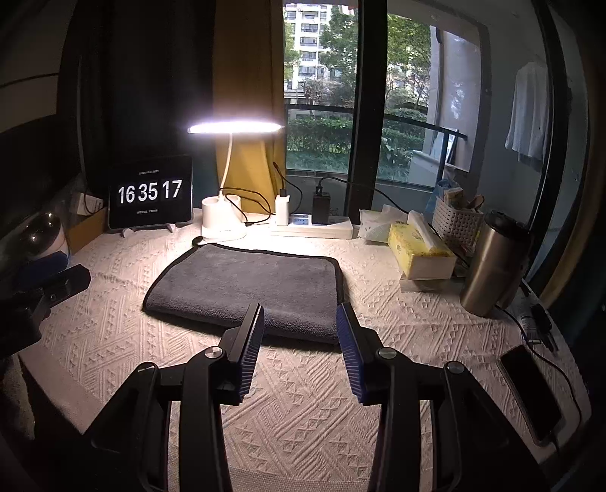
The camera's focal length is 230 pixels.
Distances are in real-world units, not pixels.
### What's the spatial distance between the spot at (361,135) and the spot at (439,243)? No need to be exact.
roughly 360 millimetres

### What is the Euclidean distance between the spot at (356,282) and the spot at (371,308)? No need to be exact.
roughly 64 millimetres

### The spot at (361,135) or the spot at (352,423), farther from camera?
the spot at (361,135)

### checking depth order, the spot at (433,314) or the spot at (200,93) nearer the camera?
the spot at (433,314)

### Which object, the spot at (371,308) or the spot at (356,282), has more distance to the camera?
the spot at (356,282)

### Is the spot at (439,243) less than 480 millimetres out from the lens? (Y/N)
Y

